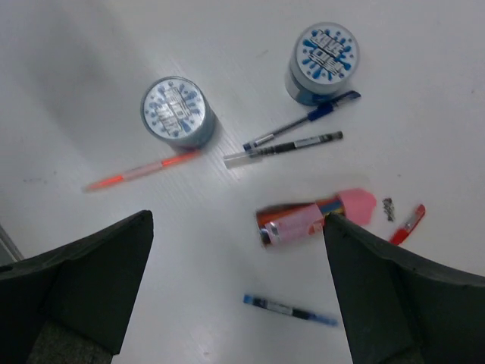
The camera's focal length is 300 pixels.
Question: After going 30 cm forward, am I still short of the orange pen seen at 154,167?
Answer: no

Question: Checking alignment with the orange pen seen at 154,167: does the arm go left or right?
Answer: left

